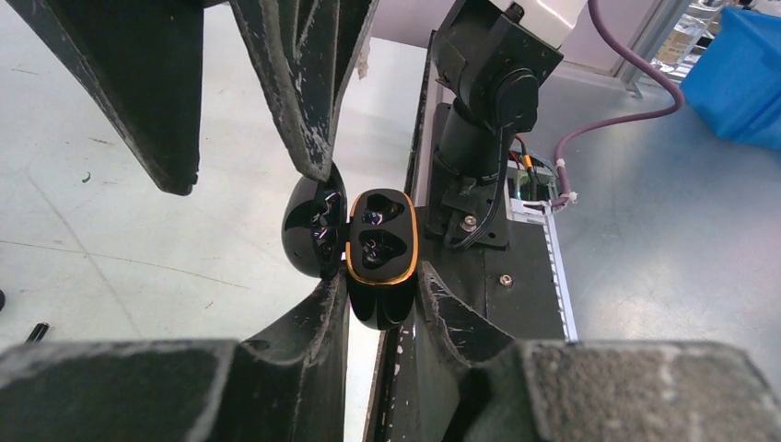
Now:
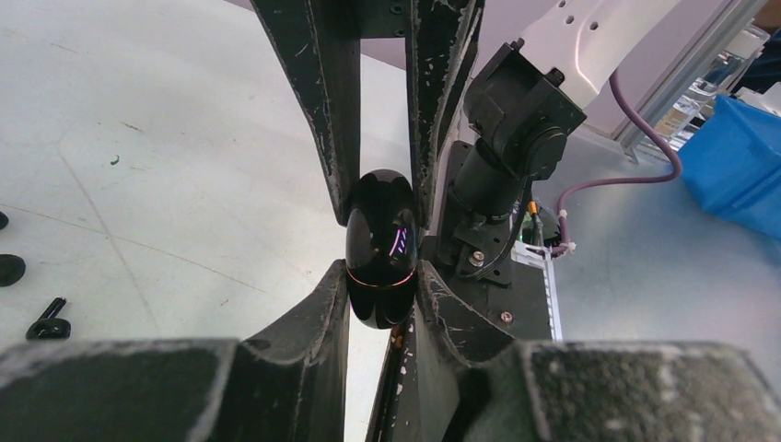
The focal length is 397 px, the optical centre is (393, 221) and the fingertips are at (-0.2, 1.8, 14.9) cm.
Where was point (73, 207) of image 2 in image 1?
[48, 231]
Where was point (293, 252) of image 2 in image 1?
[276, 244]
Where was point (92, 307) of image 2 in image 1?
[75, 327]
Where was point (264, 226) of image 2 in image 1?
[244, 221]
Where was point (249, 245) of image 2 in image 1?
[229, 243]
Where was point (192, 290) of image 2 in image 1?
[175, 297]
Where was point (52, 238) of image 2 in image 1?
[29, 264]
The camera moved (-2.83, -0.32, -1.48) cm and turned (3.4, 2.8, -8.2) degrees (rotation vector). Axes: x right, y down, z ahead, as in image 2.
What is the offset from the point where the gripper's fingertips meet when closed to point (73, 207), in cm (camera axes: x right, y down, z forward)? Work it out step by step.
In image 1: (48, 231)
Lens distortion: small
Corrected for the turn = (48, 231) rotated by (-3.4, -2.8, 8.2) degrees = (13, 202)
Disparity in x = 13 − 73 = -60 px
Pixels from centre = 13 − 393 = -380 px
Depth = (focal length × move right − pixels from centre × move ahead) / disparity = (397 × (-2.83) − (-380) × (-1.48)) / (-60) = (-1123.51 − 562.4) / (-60) = -1685.91 / (-60) = 28.1 cm
Right of the camera ≈ -23.0 cm
Down from the camera ≈ -1.0 cm
From the fingertips = (right, down, depth) − fingertips = (-23.0, -1.0, 28.1) − (-0.2, 1.8, 14.9) = (-22.8, -2.8, 13.2) cm
Between the fingers? no
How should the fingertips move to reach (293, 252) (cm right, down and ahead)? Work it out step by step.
In image 1: (276, 244)
Lens distortion: small
Corrected for the turn = (276, 244) rotated by (-3.4, -2.8, 8.2) degrees = (250, 250)
Disparity in x = 250 − 293 = -43 px
Pixels from centre = 250 − 393 = -143 px
Depth = (focal length × move right − pixels from centre × move ahead) / disparity = (397 × (-2.83) − (-143) × (-1.48)) / (-43) = (-1123.51 − 211.64) / (-43) = -1335.15 / (-43) = 31.1 cm
Right of the camera = (x − centre x) × depth / focal length = (293 − 393) × 31.1 / 397 = -7.8 cm
Down from the camera = (y − centre y) × depth / focal length = (252 − 221) × 31.1 / 397 = 2.4 cm
From the fingertips = (right, down, depth) − fingertips = (-7.8, 2.4, 31.1) − (-0.2, 1.8, 14.9) = (-7.6, 0.6, 16.2) cm
Between the fingers? no
